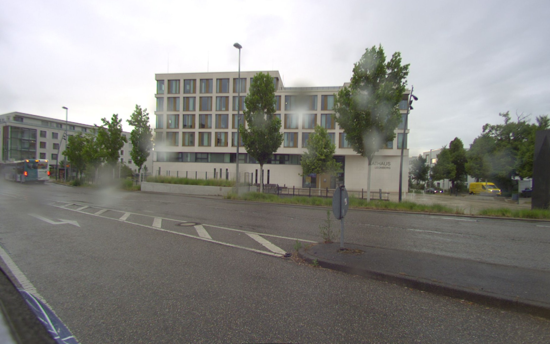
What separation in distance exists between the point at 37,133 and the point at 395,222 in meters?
98.7

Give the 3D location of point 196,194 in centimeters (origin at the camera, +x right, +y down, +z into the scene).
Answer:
(-533, 162, 2062)

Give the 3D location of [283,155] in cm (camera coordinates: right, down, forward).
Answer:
(236, -278, 5343)

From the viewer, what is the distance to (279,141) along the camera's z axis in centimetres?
1800

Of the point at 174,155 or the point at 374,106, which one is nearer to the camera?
the point at 374,106

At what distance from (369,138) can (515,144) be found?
50.8m

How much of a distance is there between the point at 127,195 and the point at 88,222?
1296cm

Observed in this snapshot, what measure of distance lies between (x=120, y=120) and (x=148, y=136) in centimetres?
668

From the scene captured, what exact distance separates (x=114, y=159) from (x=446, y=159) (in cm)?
4645

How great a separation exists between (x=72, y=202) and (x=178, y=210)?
7.57m

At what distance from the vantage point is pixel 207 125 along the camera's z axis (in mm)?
54036

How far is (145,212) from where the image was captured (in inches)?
462

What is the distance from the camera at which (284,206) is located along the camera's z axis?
14586 millimetres

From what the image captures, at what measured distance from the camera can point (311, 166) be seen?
2810cm

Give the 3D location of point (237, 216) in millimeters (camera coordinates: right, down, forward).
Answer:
(-1215, 1630, 10489)

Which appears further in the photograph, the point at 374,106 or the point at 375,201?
the point at 374,106

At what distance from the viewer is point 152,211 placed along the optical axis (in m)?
12.5

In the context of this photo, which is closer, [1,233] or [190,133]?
[1,233]

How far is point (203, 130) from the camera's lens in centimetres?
5377

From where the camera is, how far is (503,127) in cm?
5111

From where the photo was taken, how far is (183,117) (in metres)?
54.8

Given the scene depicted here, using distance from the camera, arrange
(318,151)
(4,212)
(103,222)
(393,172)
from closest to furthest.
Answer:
1. (103,222)
2. (4,212)
3. (318,151)
4. (393,172)

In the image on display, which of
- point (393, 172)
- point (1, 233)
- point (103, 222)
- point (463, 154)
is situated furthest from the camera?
point (463, 154)
